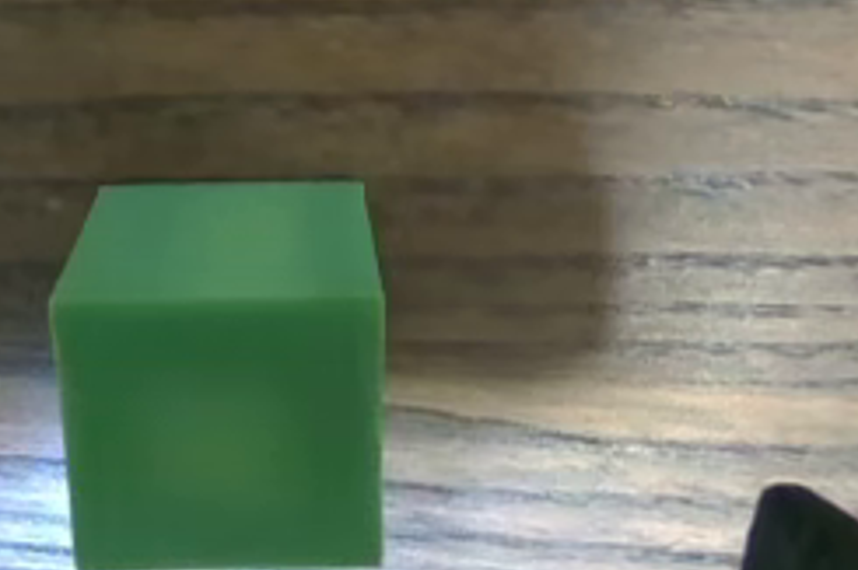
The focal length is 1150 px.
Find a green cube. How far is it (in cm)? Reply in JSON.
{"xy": [222, 379], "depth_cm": 9.0}
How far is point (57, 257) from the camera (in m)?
0.116
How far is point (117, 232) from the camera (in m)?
0.100
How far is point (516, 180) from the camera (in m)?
0.114
